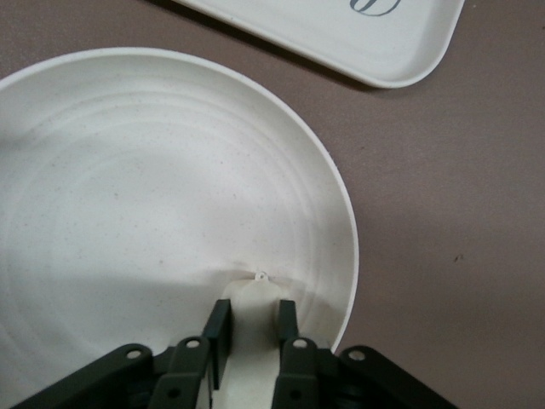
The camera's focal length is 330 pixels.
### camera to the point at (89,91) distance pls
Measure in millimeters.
I'd say 143 millimeters.

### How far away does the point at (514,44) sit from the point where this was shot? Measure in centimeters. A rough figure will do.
That's 19 centimeters.

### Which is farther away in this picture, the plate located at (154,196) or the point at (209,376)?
The plate located at (154,196) is farther.

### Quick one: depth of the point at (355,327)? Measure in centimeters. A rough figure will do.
Looks like 20 centimeters.

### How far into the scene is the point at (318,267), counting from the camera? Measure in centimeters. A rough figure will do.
18 centimeters.

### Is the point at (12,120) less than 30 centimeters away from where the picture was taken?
Yep.

